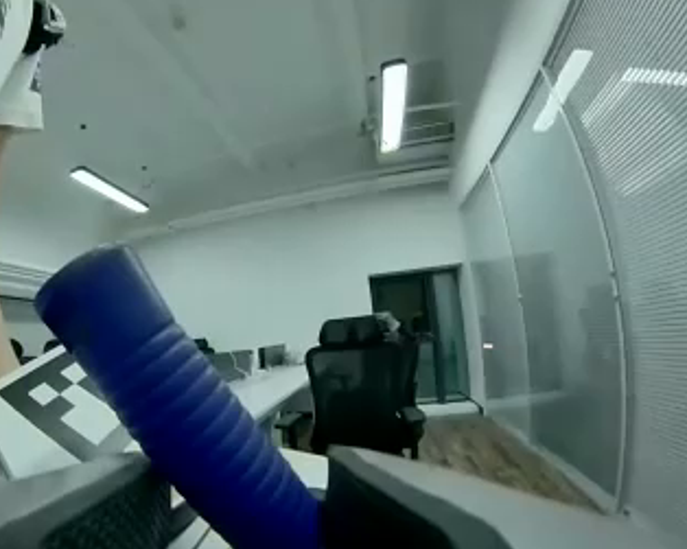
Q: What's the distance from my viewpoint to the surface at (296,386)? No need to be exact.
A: 2.24 metres
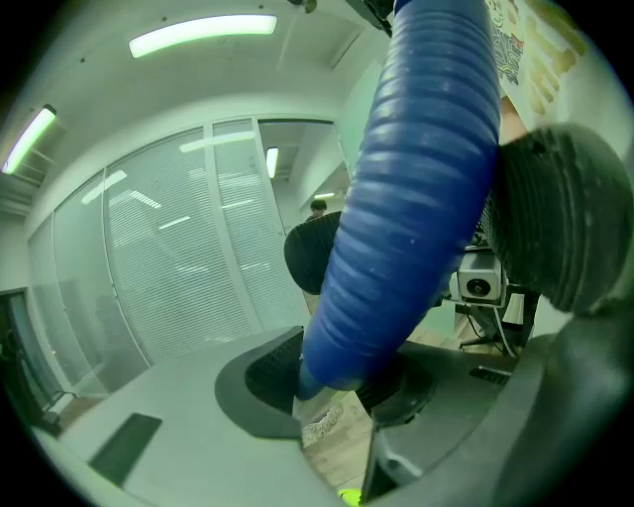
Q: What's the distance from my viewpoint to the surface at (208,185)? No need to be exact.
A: 1.03 metres
